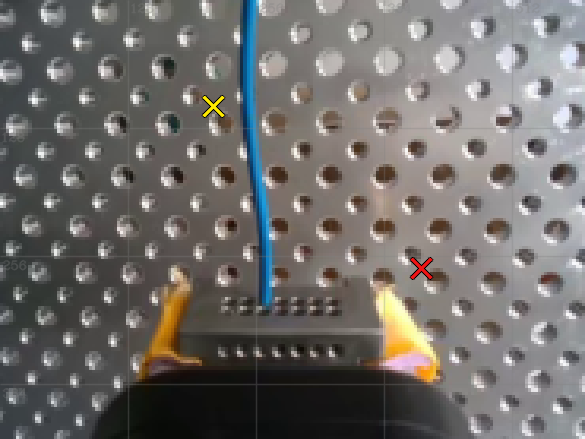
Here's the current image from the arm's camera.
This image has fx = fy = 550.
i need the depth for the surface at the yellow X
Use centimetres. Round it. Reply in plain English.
The camera is separated from the surface at the yellow X by 20 cm.

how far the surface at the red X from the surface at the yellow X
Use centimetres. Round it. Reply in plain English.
A straight line from the surface at the red X to the surface at the yellow X would be 10 cm long.

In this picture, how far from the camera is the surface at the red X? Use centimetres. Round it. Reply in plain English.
The surface at the red X is at a depth of 21 cm.

